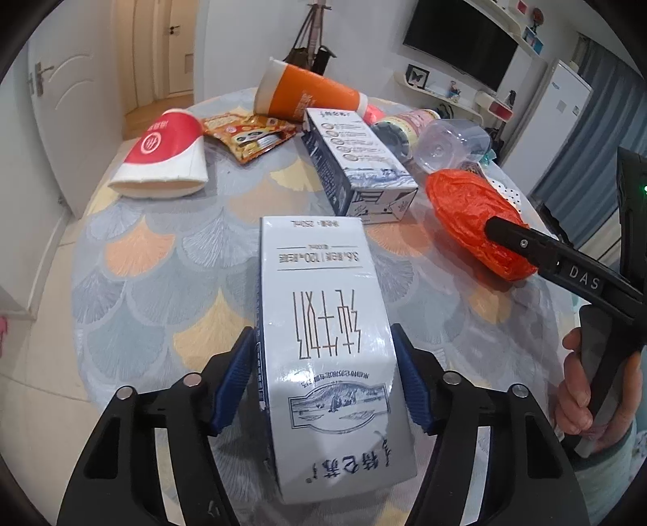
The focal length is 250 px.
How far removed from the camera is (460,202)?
150mm

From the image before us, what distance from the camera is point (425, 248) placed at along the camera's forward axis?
0.181 m

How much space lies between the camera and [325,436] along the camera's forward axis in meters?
0.075

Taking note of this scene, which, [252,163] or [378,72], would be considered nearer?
[252,163]

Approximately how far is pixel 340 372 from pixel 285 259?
5.4cm

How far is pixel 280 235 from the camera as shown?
4.55 inches

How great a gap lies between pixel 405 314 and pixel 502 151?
2.810m

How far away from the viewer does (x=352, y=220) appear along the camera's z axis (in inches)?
5.01

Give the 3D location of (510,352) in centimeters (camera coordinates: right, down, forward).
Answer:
(14.5, 6.5, 14.4)

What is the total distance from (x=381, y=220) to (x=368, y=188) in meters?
0.036

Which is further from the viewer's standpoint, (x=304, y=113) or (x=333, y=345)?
(x=304, y=113)

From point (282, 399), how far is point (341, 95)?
10.08 inches

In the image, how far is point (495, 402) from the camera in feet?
0.199

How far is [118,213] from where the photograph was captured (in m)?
0.146

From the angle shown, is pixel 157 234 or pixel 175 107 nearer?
pixel 157 234

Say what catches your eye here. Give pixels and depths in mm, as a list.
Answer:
- orange cup [307, 93]: 196 mm
- round patterned table [154, 283]: 127 mm
- bag [465, 211]: 147 mm
- snack wrapper [247, 136]: 208 mm

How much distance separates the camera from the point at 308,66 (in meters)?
1.013

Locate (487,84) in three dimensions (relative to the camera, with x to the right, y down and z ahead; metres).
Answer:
(1.382, -1.547, 1.312)
